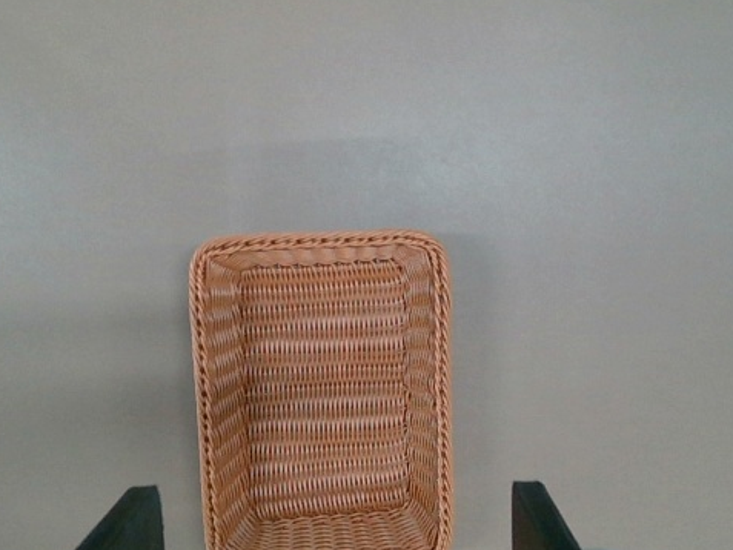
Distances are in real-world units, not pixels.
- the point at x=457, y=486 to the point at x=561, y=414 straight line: 0.137 m.
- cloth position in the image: Can't see any cloth.
